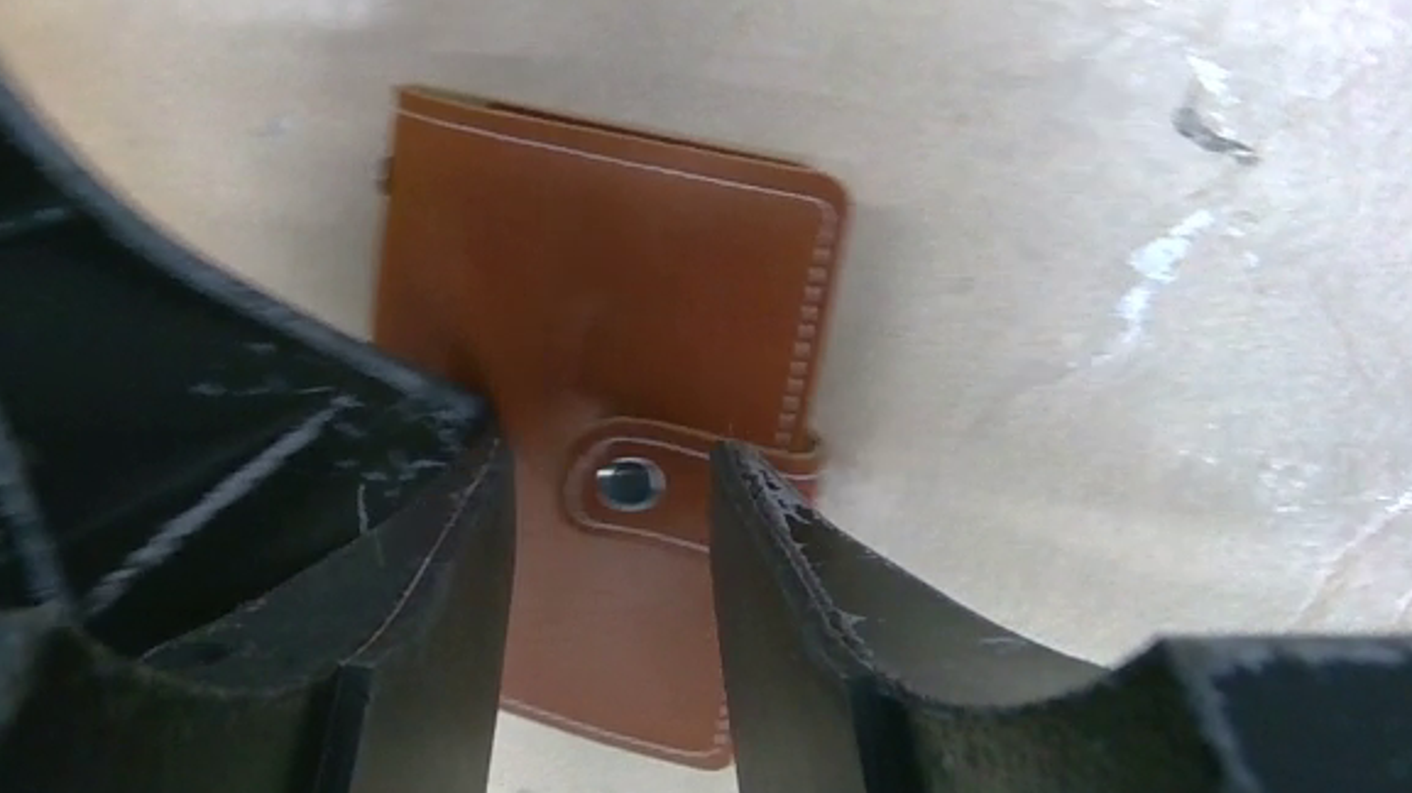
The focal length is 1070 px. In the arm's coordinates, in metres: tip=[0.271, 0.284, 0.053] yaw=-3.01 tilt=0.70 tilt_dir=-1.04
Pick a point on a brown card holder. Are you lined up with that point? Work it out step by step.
Brown card holder: at (613, 255)
Where the gripper would land if lowered straight down: (648, 435)
Gap right in the picture ≈ -0.005 m
Gap up in the picture ≈ 0.028 m
Picture right, in the arm's axes = (cos(yaw), sin(yaw)) = (cos(-3.01), sin(-3.01)) = (-0.991, -0.131)
Picture up, in the arm's axes = (-sin(yaw), cos(yaw)) = (0.131, -0.991)
Move = gap right × picture right + gap up × picture up = -0.005 × (-0.991, -0.131) + 0.028 × (0.131, -0.991) = (0.009, -0.027) m
Goal = tip + move = (0.271, 0.284) + (0.009, -0.027) = (0.280, 0.257) m
Length of the move = √(0.009² + (-0.027)²) = 0.028 m
Lined up (within 0.02 m)? 0.028 ≥ 0.02, so no
